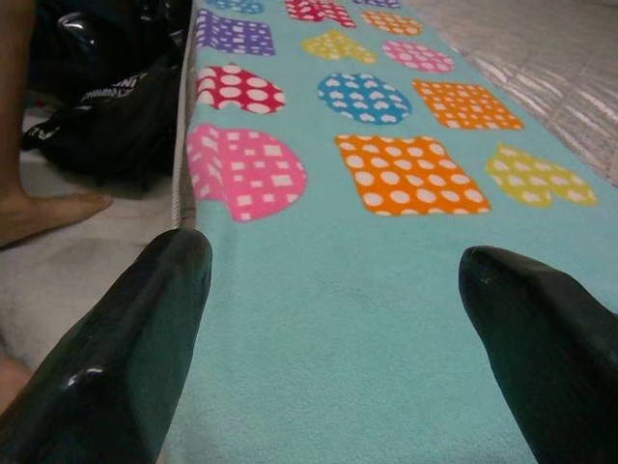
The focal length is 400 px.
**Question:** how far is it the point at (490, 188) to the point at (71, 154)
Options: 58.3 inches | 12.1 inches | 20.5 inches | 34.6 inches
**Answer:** 34.6 inches

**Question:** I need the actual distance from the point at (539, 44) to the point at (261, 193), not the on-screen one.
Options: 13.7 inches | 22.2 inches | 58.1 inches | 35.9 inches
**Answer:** 35.9 inches

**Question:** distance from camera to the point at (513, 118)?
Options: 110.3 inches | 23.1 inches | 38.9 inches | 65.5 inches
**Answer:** 23.1 inches

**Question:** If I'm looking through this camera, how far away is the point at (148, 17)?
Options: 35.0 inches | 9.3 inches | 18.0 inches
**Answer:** 35.0 inches

